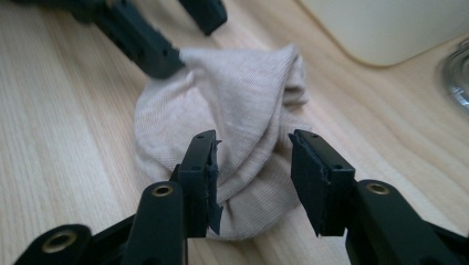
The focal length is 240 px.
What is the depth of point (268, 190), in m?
0.097
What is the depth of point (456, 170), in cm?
12.9
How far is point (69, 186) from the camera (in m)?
0.117
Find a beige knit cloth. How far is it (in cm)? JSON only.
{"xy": [233, 94], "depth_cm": 9.6}
